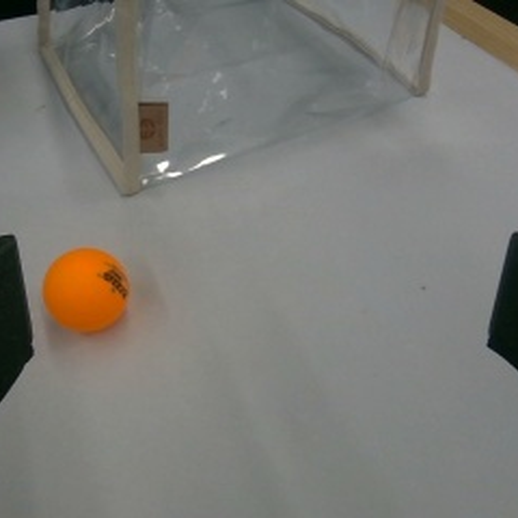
the ball grasp width	3.8 cm
more distant of the ball / the bag	the bag
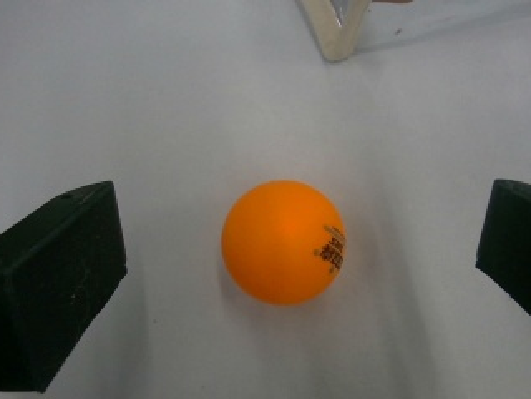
the orange ball grasp width	3.7 cm
more distant of the orange ball / the white table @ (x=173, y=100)	the white table
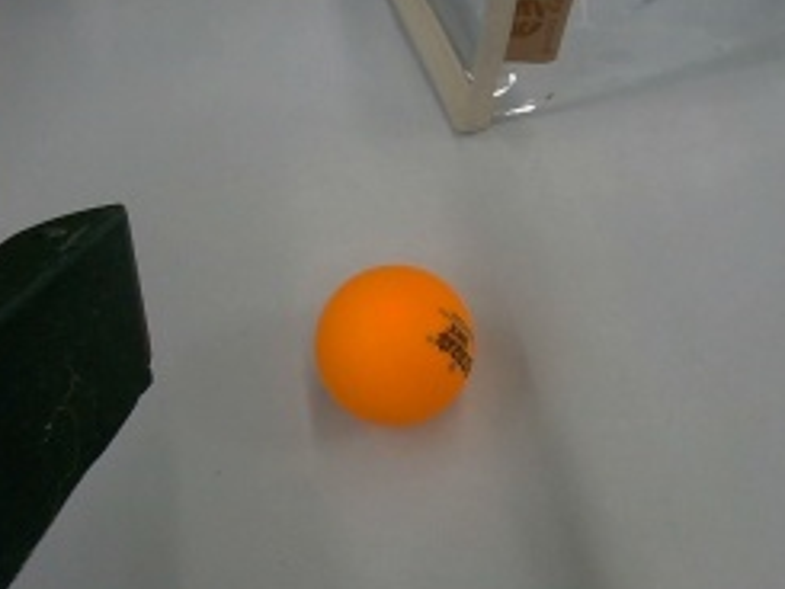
more distant of the small brown label / the ball	the small brown label
